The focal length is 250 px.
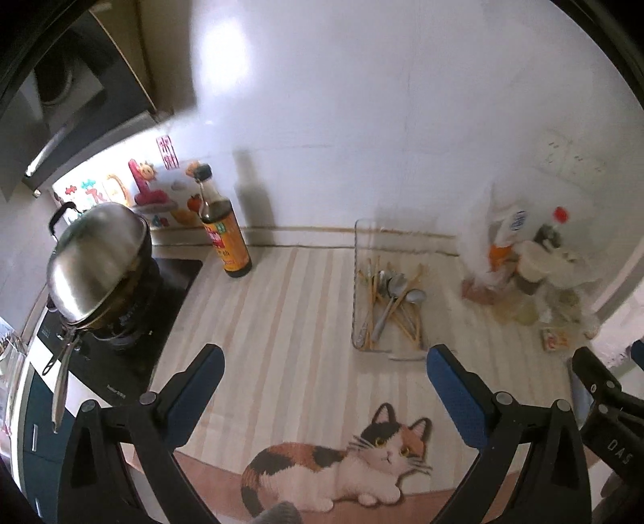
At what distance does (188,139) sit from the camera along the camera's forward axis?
38.2 cm

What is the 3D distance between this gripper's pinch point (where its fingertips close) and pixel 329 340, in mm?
294

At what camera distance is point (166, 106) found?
0.318 m

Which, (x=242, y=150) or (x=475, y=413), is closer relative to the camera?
(x=475, y=413)

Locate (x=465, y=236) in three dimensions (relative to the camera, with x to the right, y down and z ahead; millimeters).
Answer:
(261, -69, 401)

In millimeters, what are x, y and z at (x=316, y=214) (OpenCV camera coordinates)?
(-17, -124, 509)

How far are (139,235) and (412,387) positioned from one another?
570 mm

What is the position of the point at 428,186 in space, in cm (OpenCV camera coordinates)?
(19.7, -16.5, 41.8)

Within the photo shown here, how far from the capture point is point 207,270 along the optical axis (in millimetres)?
531

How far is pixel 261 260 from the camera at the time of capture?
544 mm

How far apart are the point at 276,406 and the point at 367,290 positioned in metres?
0.273

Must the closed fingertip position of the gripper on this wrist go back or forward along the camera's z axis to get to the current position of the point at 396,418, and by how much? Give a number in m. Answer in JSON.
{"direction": "forward", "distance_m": 0.188}

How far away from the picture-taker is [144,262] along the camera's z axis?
38.4cm

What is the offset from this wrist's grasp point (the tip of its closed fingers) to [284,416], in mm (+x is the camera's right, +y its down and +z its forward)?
(-61, 184, 199)

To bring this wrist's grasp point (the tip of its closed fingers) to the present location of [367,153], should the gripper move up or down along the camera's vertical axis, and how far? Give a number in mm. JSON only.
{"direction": "up", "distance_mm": 243}

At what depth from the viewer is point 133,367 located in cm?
36.7

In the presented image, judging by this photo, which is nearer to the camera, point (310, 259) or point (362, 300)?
point (362, 300)

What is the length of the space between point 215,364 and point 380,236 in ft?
1.551

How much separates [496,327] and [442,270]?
0.574 feet

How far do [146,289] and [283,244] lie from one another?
12.93 inches

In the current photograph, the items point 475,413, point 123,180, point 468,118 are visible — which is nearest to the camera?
point 475,413

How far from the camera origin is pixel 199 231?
57.2 cm

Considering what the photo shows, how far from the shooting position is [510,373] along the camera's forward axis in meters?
0.332

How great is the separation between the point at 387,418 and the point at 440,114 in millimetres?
485

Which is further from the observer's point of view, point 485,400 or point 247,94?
point 247,94

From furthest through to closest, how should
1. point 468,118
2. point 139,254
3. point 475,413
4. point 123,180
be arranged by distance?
point 123,180 → point 139,254 → point 468,118 → point 475,413

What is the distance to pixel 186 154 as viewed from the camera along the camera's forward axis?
408 millimetres
